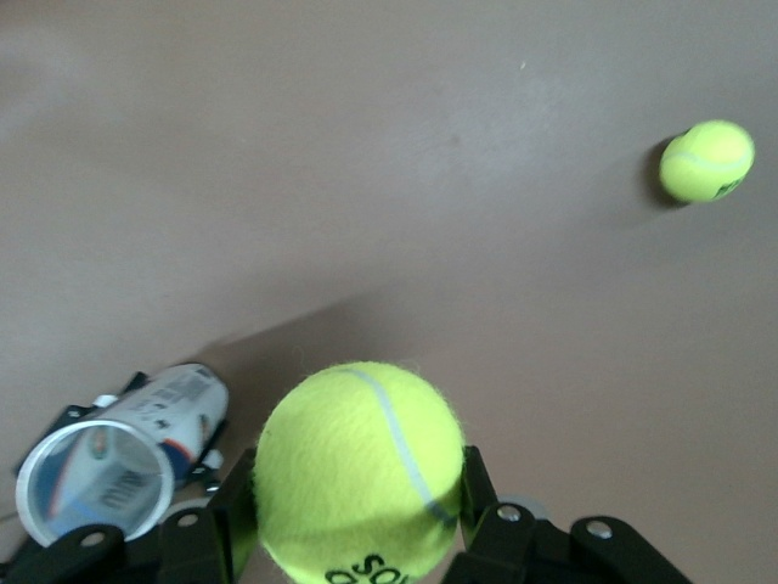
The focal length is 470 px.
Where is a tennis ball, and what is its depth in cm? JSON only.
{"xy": [359, 475], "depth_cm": 12.4}
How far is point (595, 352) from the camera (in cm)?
47.4
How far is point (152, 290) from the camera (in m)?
0.45
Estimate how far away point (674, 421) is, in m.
0.49
